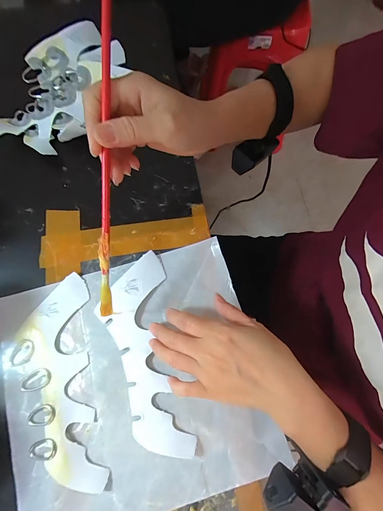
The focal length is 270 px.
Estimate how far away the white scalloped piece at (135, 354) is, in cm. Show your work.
Endpoints: (143, 254), (183, 459)
True span ≈ 23.2 cm
Span in pixels = √((183 − 143)² + (459 − 254)²) = 209 px
Depth = focal length × true span ÷ span in pixels = 270 × 23.2 ÷ 209 = 30.0 cm
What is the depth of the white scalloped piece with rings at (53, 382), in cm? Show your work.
Endpoints: (69, 275), (93, 494)
True span ≈ 23.8 cm
Span in pixels = √((93 − 69)² + (494 − 275)²) = 220 px
Depth = focal length × true span ÷ span in pixels = 270 × 23.8 ÷ 220 = 29.2 cm
